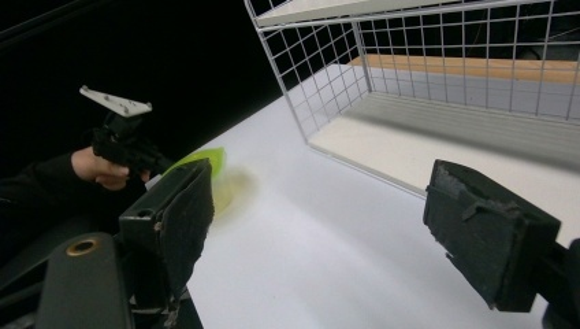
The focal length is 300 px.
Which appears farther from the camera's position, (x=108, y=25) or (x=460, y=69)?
(x=108, y=25)

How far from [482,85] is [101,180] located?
601 millimetres

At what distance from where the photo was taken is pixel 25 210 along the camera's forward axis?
45.9 cm

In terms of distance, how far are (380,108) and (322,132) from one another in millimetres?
95

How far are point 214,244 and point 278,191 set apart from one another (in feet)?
0.357

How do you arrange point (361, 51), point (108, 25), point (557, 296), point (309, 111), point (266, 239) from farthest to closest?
point (108, 25) > point (309, 111) > point (361, 51) > point (266, 239) > point (557, 296)

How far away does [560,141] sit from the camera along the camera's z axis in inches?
11.21

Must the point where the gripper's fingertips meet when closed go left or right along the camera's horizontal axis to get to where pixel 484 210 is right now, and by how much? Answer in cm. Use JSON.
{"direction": "right", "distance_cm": 3.7}

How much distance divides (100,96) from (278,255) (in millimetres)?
342

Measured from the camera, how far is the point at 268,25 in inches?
13.48

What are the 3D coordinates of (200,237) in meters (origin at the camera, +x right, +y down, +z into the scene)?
(-0.026, 0.021, 0.085)

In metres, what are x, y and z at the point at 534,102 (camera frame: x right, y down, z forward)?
(0.297, -0.075, 0.358)

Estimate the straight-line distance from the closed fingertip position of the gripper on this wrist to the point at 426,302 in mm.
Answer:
185

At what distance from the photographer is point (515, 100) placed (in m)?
0.373

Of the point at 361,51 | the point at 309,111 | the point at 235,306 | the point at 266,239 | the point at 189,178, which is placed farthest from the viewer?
the point at 309,111

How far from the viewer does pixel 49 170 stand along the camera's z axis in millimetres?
454

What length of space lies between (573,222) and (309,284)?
216 mm

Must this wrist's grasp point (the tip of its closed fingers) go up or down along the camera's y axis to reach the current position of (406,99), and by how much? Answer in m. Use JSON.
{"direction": "up", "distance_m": 0.104}

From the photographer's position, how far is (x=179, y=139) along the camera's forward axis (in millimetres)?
1145

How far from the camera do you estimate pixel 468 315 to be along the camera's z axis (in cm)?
21.5

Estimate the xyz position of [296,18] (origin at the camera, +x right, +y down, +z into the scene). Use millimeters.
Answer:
(7, -144, 294)

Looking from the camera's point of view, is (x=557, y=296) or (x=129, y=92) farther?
(x=129, y=92)

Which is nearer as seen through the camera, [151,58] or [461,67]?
[461,67]

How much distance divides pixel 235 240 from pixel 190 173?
298mm

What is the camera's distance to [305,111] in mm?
572

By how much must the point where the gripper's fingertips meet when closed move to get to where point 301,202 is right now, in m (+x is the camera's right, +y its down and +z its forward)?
(0.007, 0.041, 0.264)

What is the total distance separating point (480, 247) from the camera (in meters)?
0.072
